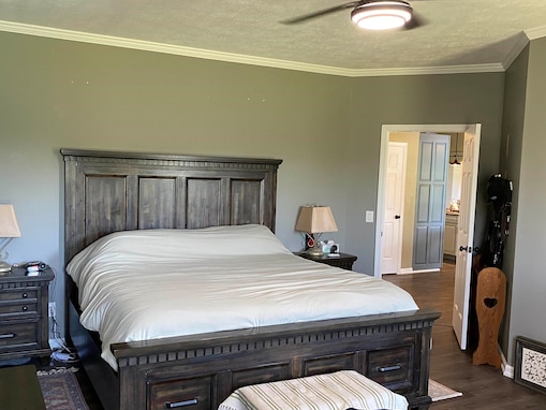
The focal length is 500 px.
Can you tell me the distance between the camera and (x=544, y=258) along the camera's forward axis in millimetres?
3800

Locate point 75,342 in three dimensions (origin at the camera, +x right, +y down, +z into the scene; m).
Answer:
(-1.55, 1.08, 3.87)

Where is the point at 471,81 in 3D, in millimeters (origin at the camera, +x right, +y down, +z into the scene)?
(1910, -1195, 4999)

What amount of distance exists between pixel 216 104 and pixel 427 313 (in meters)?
2.72

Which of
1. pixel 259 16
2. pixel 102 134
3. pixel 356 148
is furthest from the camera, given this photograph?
pixel 356 148

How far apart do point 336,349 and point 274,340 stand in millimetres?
425

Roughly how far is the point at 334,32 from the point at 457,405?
286 centimetres

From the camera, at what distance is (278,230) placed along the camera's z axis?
5.10 metres

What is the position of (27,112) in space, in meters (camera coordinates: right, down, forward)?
(-1.98, -0.75, 3.98)

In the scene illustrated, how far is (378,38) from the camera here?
4.15 m

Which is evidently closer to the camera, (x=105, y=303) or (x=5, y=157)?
(x=105, y=303)

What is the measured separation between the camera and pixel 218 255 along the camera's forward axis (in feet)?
13.6

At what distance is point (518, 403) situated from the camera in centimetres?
354

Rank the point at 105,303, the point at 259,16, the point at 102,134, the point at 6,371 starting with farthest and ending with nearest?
the point at 102,134 > the point at 259,16 > the point at 105,303 > the point at 6,371

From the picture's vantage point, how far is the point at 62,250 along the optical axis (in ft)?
13.6

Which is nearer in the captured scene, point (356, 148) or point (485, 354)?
point (485, 354)

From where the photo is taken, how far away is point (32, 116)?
158 inches

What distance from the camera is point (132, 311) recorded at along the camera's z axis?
2.56 m

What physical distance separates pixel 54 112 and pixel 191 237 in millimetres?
1527

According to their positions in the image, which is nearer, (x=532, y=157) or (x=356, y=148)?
(x=532, y=157)

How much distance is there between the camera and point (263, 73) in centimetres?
495

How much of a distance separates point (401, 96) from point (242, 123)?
65.1 inches

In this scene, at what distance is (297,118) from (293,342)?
2.88 m
